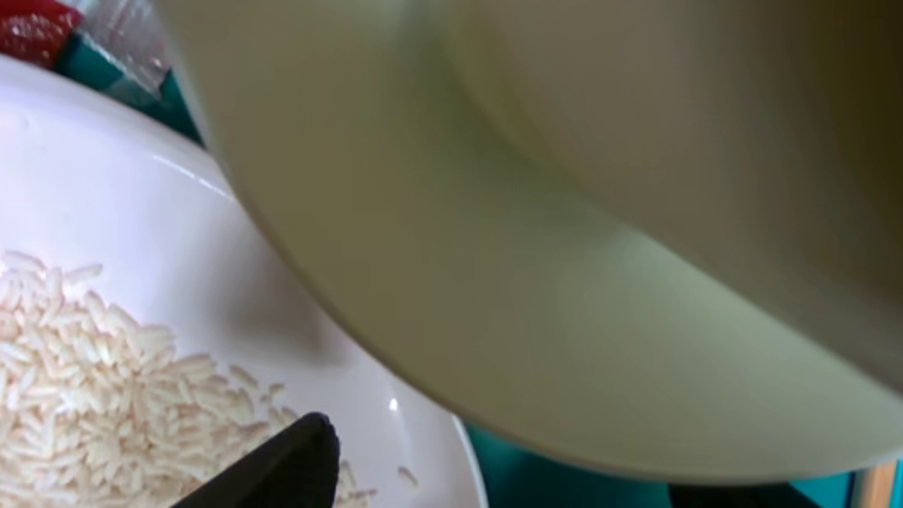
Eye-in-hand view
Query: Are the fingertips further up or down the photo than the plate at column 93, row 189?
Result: In the photo, the fingertips appear further down.
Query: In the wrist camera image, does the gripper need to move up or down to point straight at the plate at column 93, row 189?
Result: In the picture, up.
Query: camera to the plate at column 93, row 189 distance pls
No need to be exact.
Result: The plate at column 93, row 189 sits about 9 cm away.
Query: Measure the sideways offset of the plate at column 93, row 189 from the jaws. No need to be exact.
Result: 7 cm to the left.
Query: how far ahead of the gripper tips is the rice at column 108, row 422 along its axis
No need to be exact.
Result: 1 cm in the pointing direction.
